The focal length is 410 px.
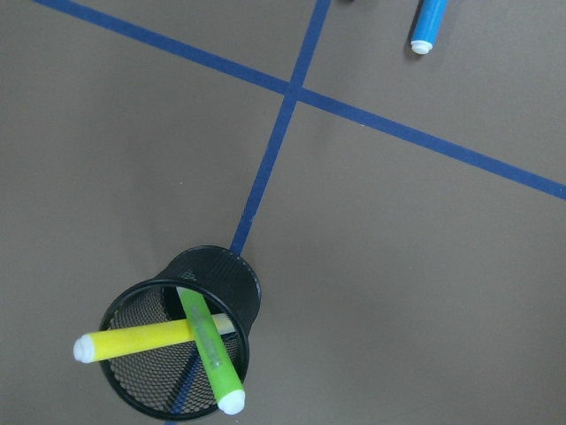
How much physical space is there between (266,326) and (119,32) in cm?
25.5

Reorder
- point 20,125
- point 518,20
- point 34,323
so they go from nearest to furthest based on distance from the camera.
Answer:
point 518,20
point 20,125
point 34,323

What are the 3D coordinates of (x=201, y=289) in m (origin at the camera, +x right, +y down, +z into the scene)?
(-0.047, 0.045, 0.233)

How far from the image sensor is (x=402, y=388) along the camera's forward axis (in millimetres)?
334

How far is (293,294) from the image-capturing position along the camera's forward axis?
32.8cm

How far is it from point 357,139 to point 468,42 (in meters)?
0.104

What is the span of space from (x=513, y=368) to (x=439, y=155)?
0.599ft

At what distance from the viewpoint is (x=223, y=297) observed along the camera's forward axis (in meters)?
0.242

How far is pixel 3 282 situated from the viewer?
342mm

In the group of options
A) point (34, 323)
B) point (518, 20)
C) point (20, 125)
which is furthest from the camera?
point (34, 323)

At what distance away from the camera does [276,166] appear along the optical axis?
0.314 m

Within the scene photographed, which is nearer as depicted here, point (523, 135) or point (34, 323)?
point (523, 135)

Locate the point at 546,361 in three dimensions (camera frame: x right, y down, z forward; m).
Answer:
(0.210, 0.120, 0.324)

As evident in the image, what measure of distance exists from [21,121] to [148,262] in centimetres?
14.8

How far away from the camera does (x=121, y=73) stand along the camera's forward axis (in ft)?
1.018

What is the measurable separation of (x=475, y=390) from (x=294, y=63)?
296 mm

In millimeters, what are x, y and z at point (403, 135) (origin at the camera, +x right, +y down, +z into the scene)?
(90, -57, 306)

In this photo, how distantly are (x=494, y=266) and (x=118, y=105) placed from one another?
317mm

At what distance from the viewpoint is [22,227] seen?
33.3 cm

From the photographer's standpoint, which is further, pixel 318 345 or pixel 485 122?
pixel 318 345

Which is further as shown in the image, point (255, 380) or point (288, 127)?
point (255, 380)

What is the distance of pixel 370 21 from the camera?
0.295m

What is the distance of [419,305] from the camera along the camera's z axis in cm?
32.4
